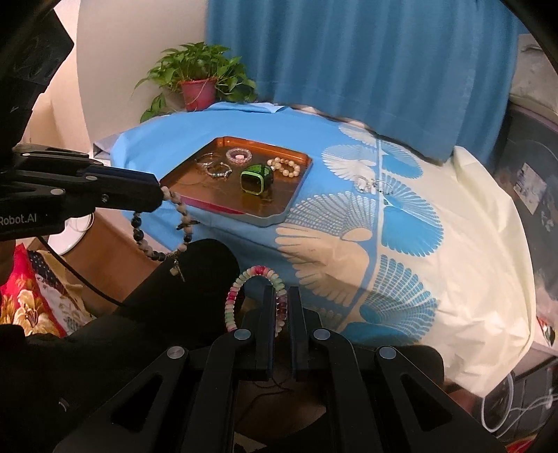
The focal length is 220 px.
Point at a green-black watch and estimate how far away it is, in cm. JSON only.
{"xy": [256, 178], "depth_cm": 34.1}
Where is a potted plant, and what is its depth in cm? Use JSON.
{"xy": [196, 69], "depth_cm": 55.5}
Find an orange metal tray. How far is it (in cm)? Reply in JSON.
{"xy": [221, 195], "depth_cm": 36.0}
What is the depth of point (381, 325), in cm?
31.6
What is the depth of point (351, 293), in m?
0.301
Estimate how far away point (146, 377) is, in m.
0.047
